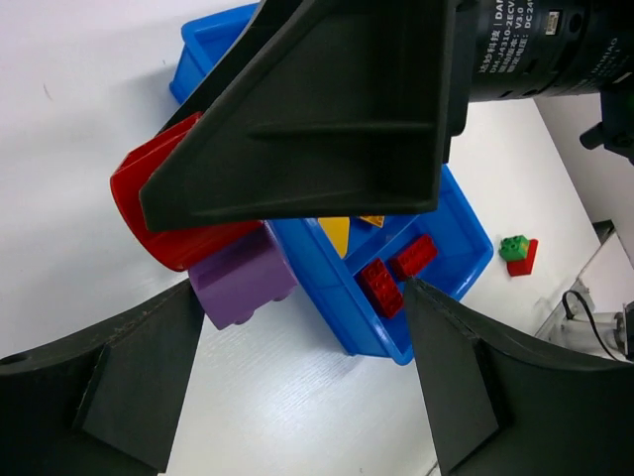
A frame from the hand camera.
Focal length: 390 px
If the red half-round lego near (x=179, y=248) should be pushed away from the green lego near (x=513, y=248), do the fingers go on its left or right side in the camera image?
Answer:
right
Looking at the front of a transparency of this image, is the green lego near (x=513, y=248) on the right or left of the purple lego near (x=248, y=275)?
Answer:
right
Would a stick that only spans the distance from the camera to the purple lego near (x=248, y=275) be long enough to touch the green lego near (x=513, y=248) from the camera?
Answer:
no
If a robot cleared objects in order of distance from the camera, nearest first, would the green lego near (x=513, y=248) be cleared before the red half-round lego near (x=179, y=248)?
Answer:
no
